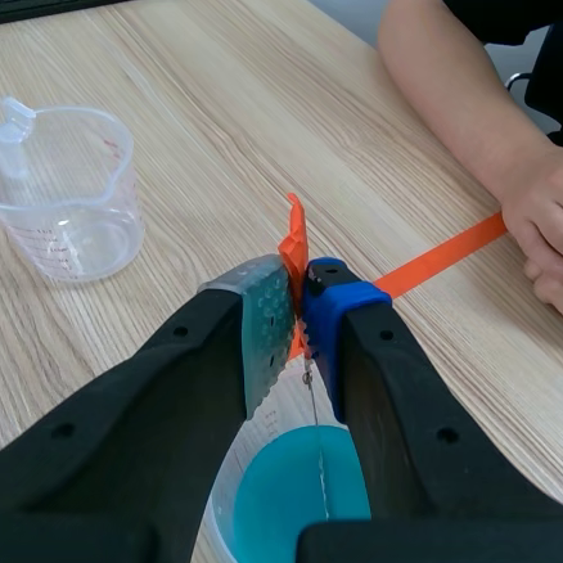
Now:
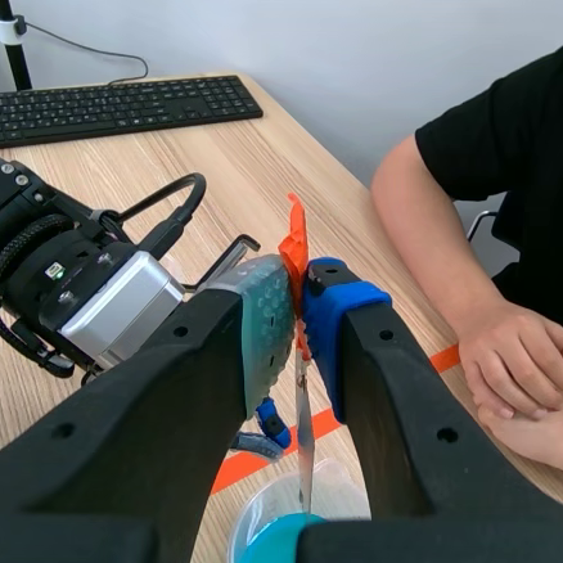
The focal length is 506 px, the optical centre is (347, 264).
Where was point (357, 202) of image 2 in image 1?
[362, 62]
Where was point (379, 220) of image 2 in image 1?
[390, 79]
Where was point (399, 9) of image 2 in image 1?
out of view
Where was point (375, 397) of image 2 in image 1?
on the gripper
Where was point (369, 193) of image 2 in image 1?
[375, 51]
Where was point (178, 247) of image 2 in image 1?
[143, 129]
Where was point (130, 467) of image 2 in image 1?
on the gripper
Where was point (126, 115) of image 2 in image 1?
out of view
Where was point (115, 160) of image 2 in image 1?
[62, 40]
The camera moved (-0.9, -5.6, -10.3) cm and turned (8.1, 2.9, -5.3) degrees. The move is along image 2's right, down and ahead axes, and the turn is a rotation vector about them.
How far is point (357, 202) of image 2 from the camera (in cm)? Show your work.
Match in image 1: (362, 62)
Lens distortion: small
Corrected for the turn = (362, 62) rotated by (-8.1, -2.9, 5.3) degrees = (351, 142)
Parallax in y = 142 - 202 = -60 px
Pixels from centre = 142 - 264 = -122 px
Depth = (focal length * move down - pixels from centre * move ahead) / parallax = (506 * (-5.6) - (-122) * (-10.3)) / (-60) = (-2833.6 - 1256.6) / (-60) = -4090.2 / (-60) = 68.2 cm
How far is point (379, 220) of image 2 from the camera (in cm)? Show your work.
Match in image 1: (390, 79)
Lens distortion: small
Corrected for the turn = (390, 79) rotated by (-8.1, -2.9, 5.3) degrees = (376, 160)
Parallax in y = 160 - 220 = -60 px
Pixels from centre = 160 - 264 = -104 px
Depth = (focal length * move down - pixels from centre * move ahead) / parallax = (506 * (-5.6) - (-104) * (-10.3)) / (-60) = (-2833.6 - 1071.2) / (-60) = -3904.8 / (-60) = 65.1 cm
